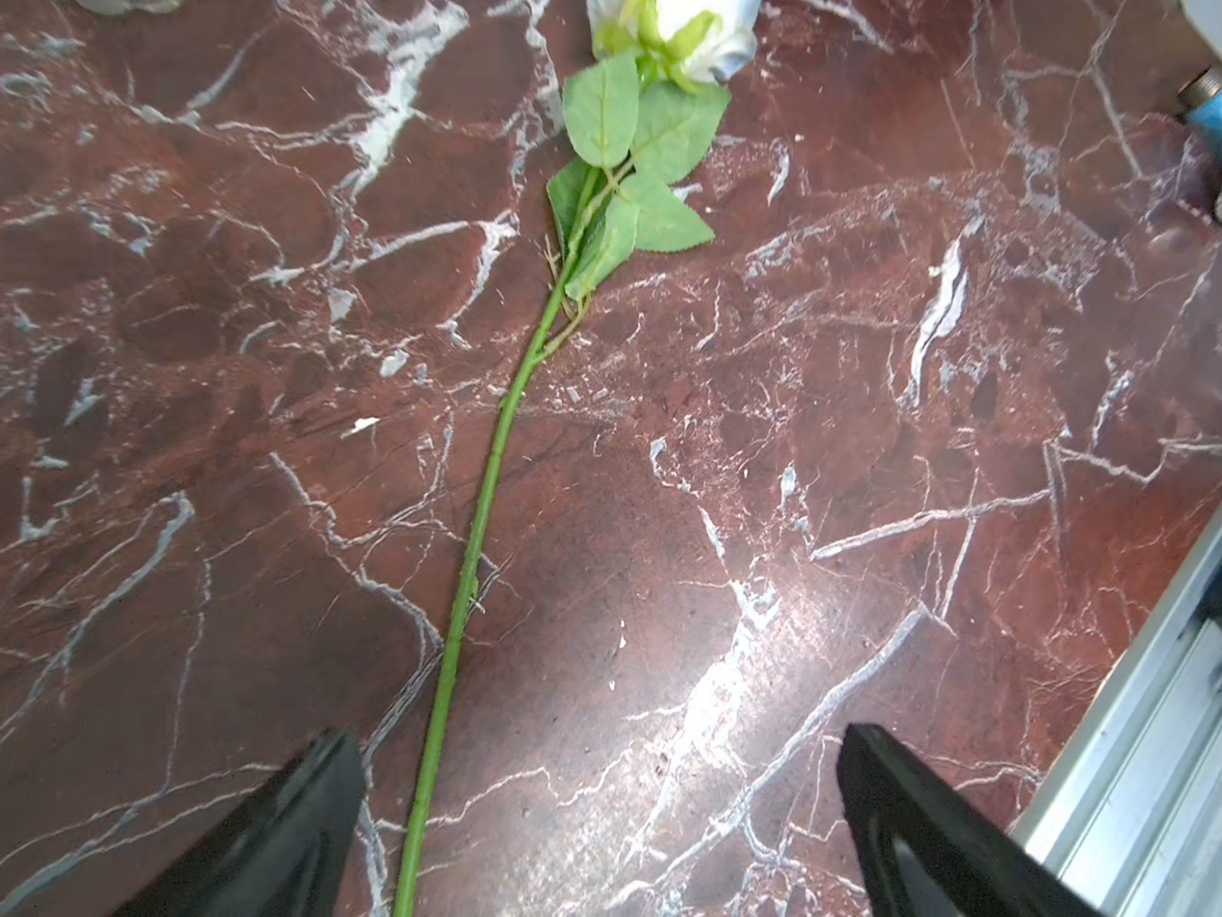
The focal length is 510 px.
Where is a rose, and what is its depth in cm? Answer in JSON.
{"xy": [690, 40], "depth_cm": 22.2}
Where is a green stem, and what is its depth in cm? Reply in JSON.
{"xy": [588, 205], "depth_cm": 23.2}
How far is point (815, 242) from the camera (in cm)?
27.1
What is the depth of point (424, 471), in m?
0.205
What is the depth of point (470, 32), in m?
0.252
